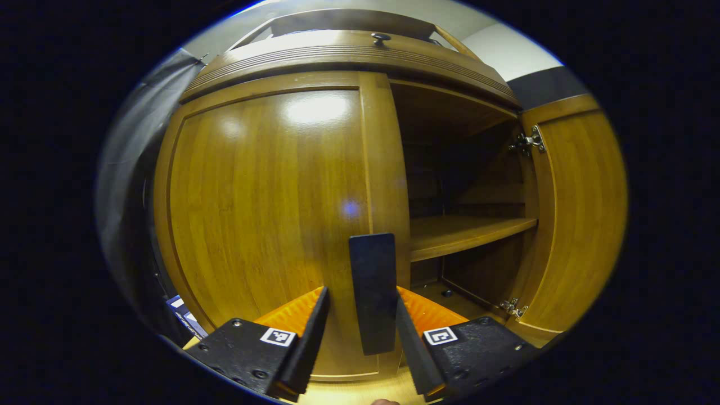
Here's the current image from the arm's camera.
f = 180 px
- How long would a straight line from the point at (507, 166) to the point at (267, 229) be (millimeters)? A rough figure will do. Write numbers in words.
- Three hundred ninety millimetres.
- depth of the point at (383, 183)
(in millimeters) A rough figure will do. Write numbers in words.
- One hundred thirty-three millimetres.
- From where this photo was taken, how far away is the point at (404, 71) (millimeters)? A rough figure will do. Write numbers in words.
- One hundred forty-two millimetres.
- What's the distance from my viewpoint to the point at (316, 83) (millimeters)? A rough figure will do. Write numbers in words.
- One hundred twenty-seven millimetres.
- dist the point at (404, 71) to the point at (471, 256) (millimeters)? A rough figure will do. Write numbers in words.
- Four hundred eighty millimetres.
